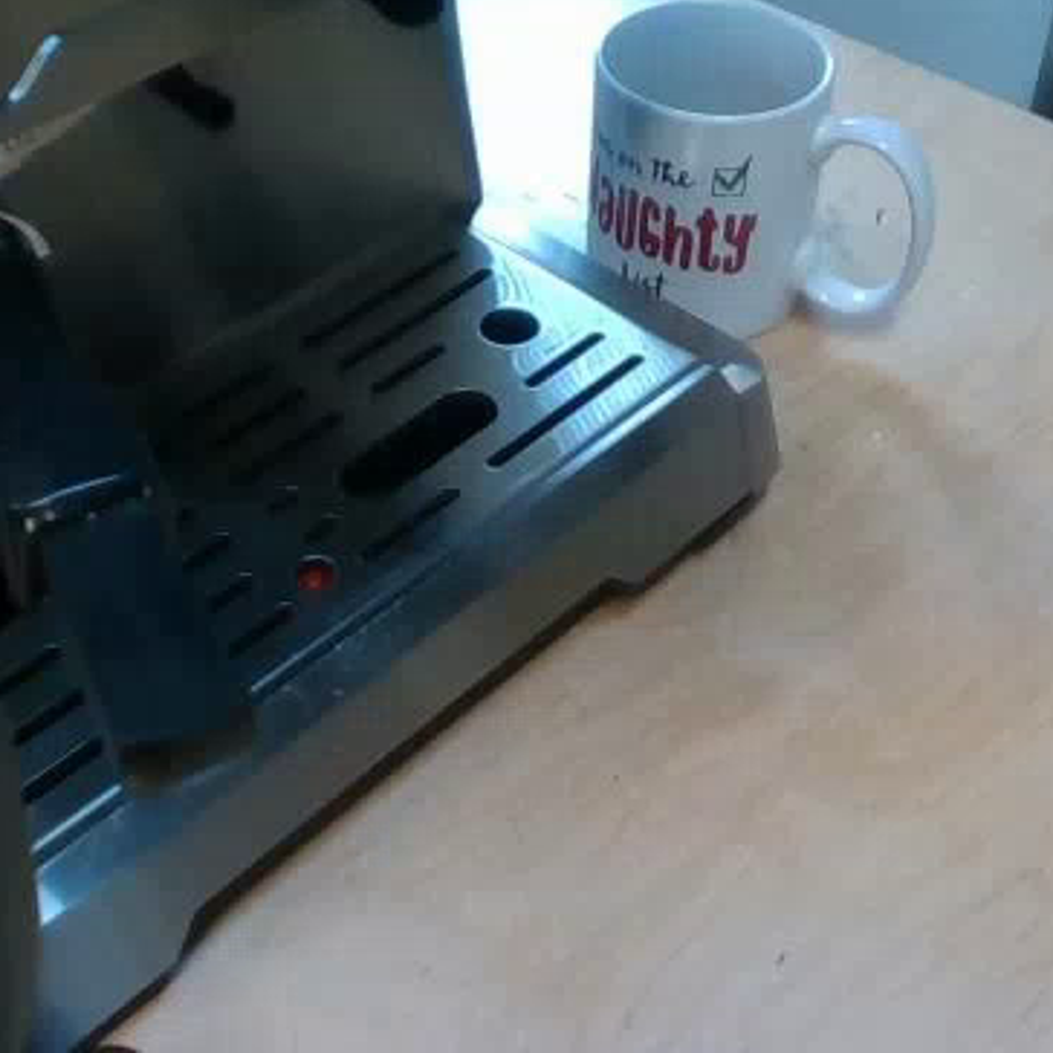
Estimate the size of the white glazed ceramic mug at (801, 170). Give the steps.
Actual span ~ 11.0 cm
Opposite edges: (594, 170), (927, 170)
Apparent span = 927 - 594 = 333 px
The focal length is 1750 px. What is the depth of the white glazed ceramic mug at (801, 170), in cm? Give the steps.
Depth = focal length * actual span / apparent span = 1750 * 11.0 / 333 = 57.8 cm
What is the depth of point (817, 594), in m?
0.525
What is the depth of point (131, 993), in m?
0.409
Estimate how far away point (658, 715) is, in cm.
49.0
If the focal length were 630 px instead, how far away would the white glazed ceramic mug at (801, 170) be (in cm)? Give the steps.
Depth = focal length * actual span / apparent span = 630 * 11.0 / 333 = 20.8 cm
